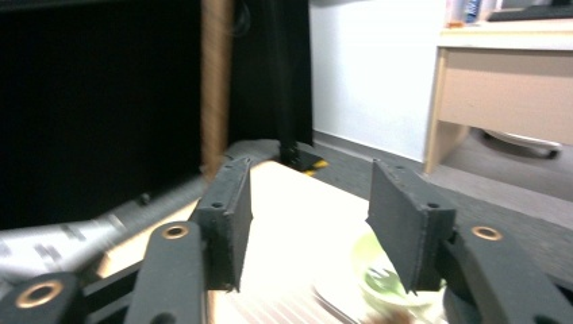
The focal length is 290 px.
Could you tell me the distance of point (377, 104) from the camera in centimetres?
164.2

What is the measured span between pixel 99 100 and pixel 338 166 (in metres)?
1.274

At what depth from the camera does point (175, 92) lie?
147.8 centimetres

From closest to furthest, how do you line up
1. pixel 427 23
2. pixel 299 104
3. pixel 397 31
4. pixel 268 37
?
pixel 427 23 < pixel 397 31 < pixel 268 37 < pixel 299 104

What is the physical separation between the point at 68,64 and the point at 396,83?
57.58 inches

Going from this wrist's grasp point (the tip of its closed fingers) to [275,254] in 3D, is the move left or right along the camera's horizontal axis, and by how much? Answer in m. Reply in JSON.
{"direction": "left", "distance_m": 0.025}

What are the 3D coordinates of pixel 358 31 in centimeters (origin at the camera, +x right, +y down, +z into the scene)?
(38.6, -68.7, 152.9)

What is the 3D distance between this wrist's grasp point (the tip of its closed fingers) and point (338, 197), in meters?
0.485

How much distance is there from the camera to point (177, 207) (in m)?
1.549

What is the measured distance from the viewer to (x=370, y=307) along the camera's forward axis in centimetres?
37.6

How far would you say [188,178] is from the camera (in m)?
1.721

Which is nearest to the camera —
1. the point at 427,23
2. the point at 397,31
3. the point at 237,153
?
the point at 427,23

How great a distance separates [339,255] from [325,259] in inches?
0.96

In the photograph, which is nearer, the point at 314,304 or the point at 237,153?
the point at 314,304

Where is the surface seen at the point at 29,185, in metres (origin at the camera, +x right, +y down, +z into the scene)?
(-1.027, 0.092, 1.166)

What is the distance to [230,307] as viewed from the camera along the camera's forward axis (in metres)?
0.405

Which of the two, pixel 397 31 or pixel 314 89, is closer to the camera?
pixel 397 31

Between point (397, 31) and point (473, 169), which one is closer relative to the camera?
point (397, 31)

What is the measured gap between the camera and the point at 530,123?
45.53 inches

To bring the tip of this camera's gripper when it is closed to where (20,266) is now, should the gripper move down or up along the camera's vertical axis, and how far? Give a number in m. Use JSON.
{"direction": "down", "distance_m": 0.052}

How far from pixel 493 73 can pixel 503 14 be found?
0.316 metres

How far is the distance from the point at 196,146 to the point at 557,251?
1685 mm

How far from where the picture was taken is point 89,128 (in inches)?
49.51

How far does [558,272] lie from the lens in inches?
39.65

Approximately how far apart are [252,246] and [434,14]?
1.271 m

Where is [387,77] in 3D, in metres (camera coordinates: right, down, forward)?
(0.532, -0.445, 1.525)

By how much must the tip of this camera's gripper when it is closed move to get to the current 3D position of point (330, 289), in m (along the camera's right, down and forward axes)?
(0.054, 0.168, 0.294)
